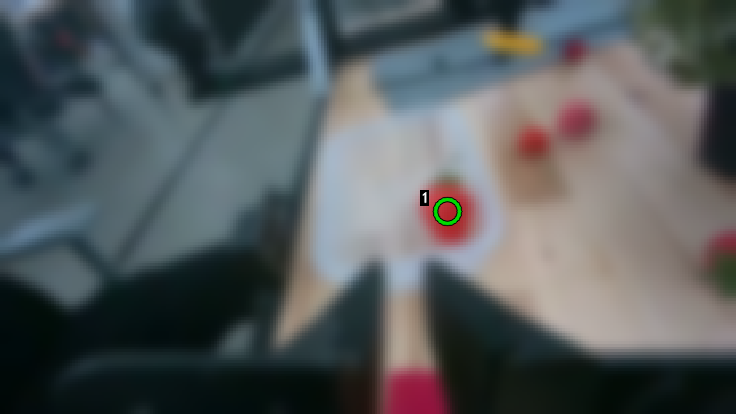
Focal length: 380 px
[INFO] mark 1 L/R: Right
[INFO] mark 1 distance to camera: 268 mm
